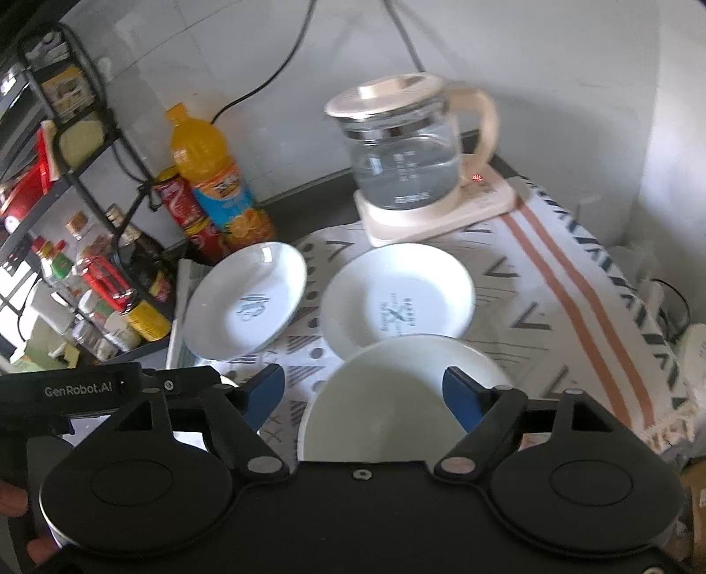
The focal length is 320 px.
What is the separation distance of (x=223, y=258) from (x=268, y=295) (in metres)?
0.148

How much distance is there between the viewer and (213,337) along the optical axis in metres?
0.446

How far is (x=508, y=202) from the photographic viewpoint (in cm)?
43.0

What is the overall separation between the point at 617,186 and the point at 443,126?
734 mm

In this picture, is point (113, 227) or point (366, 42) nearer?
point (113, 227)

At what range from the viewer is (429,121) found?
347 mm

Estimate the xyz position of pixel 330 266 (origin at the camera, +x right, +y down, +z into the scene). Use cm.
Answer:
(-4.6, -3.3, 47.4)

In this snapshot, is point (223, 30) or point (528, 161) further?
point (528, 161)

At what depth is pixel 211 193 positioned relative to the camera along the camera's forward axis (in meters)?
0.437

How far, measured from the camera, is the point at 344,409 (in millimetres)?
253

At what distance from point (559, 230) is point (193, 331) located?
0.547m

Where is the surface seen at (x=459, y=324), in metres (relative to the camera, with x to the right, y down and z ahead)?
(0.102, 0.038, 0.337)

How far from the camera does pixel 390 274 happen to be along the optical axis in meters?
0.425

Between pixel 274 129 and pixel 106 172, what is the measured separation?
324 millimetres

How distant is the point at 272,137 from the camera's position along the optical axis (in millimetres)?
490

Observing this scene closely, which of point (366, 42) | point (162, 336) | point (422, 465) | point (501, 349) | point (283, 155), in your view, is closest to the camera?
point (422, 465)

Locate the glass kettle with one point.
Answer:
(404, 164)

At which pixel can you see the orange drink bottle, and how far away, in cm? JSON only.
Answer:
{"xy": [212, 177], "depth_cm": 42.8}

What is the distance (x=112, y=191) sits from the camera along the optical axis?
45.9cm
